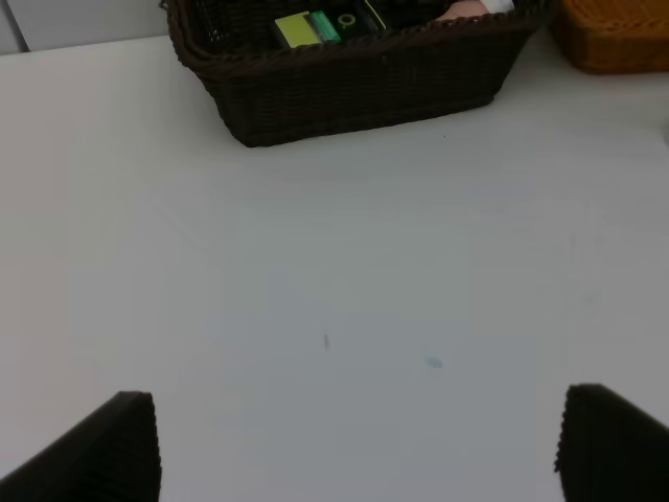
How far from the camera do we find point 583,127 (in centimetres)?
54.5

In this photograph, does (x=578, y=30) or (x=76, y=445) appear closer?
(x=76, y=445)

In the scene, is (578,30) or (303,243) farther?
(578,30)

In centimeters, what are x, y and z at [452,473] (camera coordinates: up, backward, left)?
(-12.3, -36.0, -6.3)

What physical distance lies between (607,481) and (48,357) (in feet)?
1.251

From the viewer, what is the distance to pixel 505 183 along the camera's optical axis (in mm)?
505

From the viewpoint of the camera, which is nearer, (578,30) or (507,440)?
(507,440)

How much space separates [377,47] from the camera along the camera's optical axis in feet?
1.487

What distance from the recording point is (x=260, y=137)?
1.688 ft

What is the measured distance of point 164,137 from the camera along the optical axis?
53.1 cm

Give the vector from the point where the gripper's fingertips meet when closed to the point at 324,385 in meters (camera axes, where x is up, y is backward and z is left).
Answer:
(-0.051, -0.271, 0.013)

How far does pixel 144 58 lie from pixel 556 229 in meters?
0.398

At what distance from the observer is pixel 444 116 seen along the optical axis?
21.65 inches

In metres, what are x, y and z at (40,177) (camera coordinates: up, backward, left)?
(0.061, -0.502, 0.235)

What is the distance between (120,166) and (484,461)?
1.150ft

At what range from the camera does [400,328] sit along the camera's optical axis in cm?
42.1

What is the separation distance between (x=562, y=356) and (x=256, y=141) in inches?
11.21

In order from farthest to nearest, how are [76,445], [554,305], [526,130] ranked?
[526,130] → [554,305] → [76,445]

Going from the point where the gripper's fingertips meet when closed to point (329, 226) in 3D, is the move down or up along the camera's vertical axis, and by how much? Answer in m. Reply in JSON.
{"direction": "up", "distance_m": 0.052}

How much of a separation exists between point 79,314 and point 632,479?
39.7cm

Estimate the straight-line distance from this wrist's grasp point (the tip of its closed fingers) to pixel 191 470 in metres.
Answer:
0.271

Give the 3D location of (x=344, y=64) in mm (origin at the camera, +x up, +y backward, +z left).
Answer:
(139, -464, -3)

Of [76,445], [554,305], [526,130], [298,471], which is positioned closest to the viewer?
[76,445]

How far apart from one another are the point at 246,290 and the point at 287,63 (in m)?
0.160

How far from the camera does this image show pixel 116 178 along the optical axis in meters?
0.502

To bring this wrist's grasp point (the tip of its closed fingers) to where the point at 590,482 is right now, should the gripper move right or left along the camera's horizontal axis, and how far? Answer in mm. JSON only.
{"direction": "right", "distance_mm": 39}

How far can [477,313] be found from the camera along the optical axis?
0.428m
